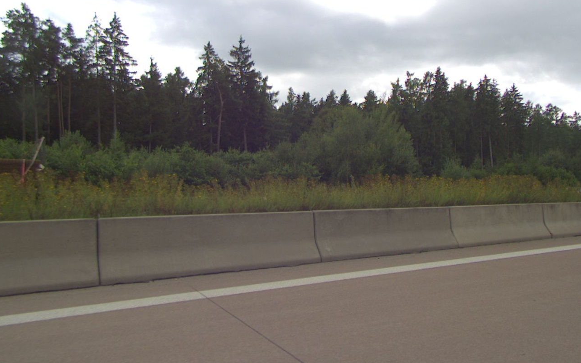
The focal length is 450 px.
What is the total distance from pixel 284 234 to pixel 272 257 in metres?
0.47

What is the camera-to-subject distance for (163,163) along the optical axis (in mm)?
42555

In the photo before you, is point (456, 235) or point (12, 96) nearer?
point (456, 235)

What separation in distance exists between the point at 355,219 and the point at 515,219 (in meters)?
4.99

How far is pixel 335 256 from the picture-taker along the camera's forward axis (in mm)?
7716

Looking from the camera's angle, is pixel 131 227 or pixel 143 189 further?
pixel 143 189

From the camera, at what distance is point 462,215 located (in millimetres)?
9820

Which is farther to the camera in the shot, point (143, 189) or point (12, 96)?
point (12, 96)

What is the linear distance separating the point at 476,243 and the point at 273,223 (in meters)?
4.80

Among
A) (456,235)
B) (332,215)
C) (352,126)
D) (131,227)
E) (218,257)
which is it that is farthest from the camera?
(352,126)

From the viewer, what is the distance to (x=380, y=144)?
57.5m

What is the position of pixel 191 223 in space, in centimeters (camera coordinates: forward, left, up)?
(650, 146, -59)

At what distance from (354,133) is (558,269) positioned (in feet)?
161

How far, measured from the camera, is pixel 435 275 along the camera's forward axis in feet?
21.6

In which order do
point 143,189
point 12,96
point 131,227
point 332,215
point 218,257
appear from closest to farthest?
point 131,227 < point 218,257 < point 143,189 < point 332,215 < point 12,96

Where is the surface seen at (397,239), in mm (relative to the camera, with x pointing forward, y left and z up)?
(8635, -2026, -1056)

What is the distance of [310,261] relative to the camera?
7.31m

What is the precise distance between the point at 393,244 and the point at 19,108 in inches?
2984

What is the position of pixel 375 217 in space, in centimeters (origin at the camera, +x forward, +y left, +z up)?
(851, -159, -64)

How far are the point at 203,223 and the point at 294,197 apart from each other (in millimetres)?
1889

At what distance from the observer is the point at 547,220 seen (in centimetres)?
1157

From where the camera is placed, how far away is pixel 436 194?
10.1 m

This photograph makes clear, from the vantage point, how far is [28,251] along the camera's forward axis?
5.33 m
